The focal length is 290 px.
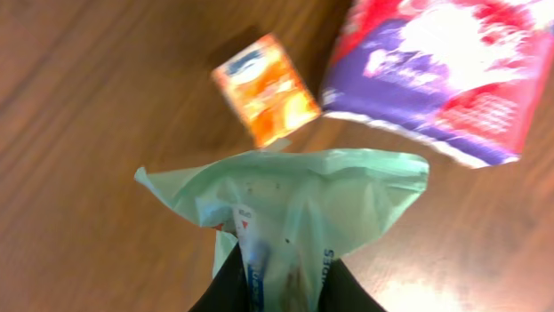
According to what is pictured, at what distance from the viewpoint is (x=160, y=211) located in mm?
255

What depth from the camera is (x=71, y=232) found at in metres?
0.259

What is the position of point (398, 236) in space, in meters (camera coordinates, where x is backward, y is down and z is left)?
(-0.247, 0.069, -0.104)

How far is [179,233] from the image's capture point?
0.255m

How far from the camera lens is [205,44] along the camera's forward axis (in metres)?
0.249

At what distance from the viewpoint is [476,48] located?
7.24 inches

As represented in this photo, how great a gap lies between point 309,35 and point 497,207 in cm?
21.6

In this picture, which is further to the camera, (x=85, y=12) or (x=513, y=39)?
(x=85, y=12)

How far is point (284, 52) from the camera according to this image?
246 mm

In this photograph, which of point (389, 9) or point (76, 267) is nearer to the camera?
point (389, 9)

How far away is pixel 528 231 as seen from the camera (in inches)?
9.49

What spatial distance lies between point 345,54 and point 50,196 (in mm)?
282

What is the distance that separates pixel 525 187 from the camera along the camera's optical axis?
240mm

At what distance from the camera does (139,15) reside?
251mm

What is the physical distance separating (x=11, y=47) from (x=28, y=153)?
3.80 inches

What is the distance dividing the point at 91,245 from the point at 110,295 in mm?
49

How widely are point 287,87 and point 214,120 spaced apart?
2.91 inches

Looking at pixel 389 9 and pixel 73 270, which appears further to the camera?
pixel 73 270

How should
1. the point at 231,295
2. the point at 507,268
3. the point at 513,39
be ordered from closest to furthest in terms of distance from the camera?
1. the point at 231,295
2. the point at 513,39
3. the point at 507,268

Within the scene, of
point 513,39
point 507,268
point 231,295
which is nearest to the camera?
point 231,295

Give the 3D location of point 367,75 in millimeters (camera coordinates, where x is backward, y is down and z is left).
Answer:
(-192, -54, -61)

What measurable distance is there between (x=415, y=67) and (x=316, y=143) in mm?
95

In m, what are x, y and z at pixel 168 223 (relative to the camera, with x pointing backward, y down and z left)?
(-0.255, 0.060, 0.096)
